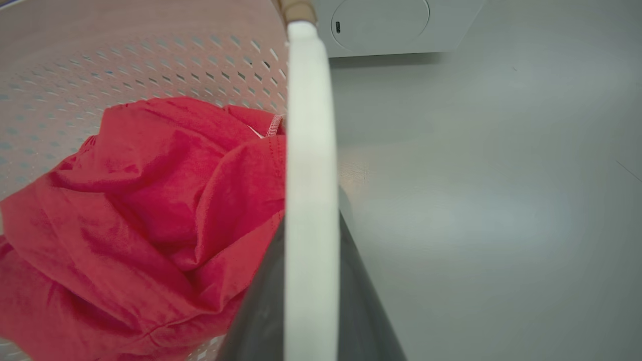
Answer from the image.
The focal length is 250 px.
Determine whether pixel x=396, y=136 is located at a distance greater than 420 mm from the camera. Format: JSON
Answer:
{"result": false}
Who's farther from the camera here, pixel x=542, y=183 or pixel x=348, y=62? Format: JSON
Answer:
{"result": "pixel x=348, y=62"}
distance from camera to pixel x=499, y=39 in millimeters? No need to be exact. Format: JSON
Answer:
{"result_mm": 208}
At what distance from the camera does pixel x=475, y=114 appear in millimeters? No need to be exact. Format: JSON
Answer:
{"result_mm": 207}
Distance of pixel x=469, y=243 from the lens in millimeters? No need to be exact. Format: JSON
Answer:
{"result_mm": 198}
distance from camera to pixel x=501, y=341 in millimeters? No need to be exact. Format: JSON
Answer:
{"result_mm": 184}
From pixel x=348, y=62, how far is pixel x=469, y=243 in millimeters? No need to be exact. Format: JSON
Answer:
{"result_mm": 195}
